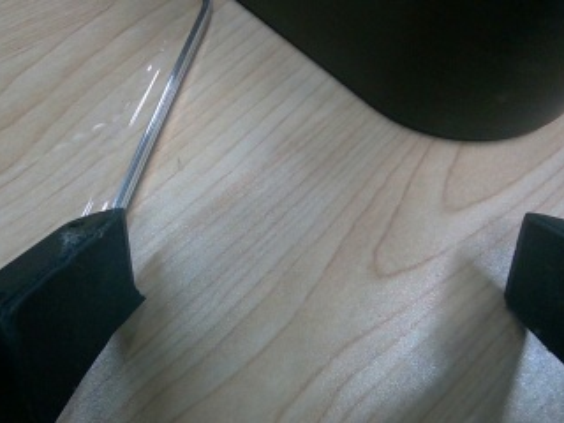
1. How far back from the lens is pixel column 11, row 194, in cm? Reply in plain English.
From the lens, pixel column 11, row 194 is about 10.6 cm away.
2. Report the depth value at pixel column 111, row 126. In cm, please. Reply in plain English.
Looking through the camera, pixel column 111, row 126 is about 11.6 cm away.
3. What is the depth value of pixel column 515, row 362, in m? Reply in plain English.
Pixel column 515, row 362 has a depth from the camera of 0.088 m.
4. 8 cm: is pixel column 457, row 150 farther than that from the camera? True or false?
True.
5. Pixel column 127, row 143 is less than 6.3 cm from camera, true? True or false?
False.
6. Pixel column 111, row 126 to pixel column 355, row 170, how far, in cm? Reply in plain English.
Pixel column 355, row 170 lies at a distance from pixel column 111, row 126 of about 7.4 cm.
